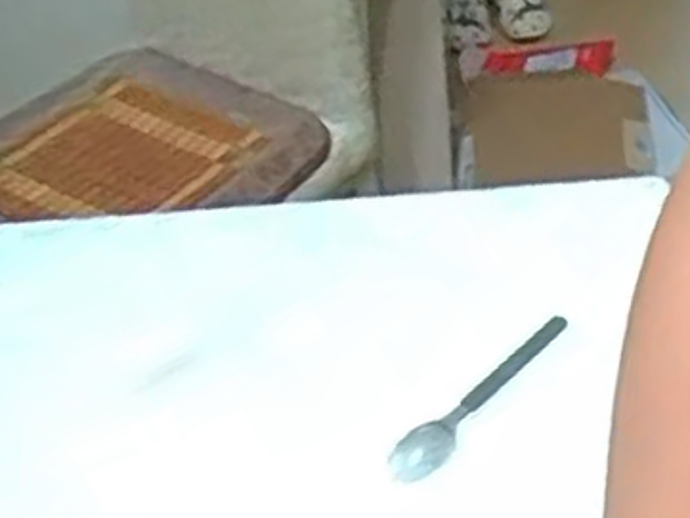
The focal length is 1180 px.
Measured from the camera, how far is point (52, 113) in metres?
1.523

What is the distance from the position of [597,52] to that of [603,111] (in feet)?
0.865

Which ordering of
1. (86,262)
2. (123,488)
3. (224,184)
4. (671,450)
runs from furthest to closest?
(224,184), (86,262), (123,488), (671,450)

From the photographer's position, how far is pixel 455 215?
2.768 feet

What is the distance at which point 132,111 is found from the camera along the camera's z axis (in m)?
1.485

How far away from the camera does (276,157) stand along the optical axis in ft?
4.714

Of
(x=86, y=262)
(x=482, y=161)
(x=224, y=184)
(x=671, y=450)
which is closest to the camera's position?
(x=671, y=450)

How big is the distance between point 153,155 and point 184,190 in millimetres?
59

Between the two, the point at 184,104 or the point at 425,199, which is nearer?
the point at 425,199

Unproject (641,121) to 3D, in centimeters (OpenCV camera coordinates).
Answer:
(52.9, -24.6, 210.7)

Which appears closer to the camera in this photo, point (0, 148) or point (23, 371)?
point (23, 371)

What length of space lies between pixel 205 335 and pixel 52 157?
71.8cm

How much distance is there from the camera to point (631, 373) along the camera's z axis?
0.365 metres

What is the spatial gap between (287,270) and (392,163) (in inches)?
46.42

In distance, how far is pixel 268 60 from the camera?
1532mm

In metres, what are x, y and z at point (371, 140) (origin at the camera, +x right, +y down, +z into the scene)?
(0.036, -0.146, 1.507)

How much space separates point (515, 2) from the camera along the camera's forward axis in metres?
2.519

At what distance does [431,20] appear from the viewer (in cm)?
192.2

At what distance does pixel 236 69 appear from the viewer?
5.109 ft

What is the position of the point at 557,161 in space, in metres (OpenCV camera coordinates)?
(0.375, -0.172, 2.093)

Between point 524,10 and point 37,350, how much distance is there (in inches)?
74.15

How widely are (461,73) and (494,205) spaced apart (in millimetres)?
1495
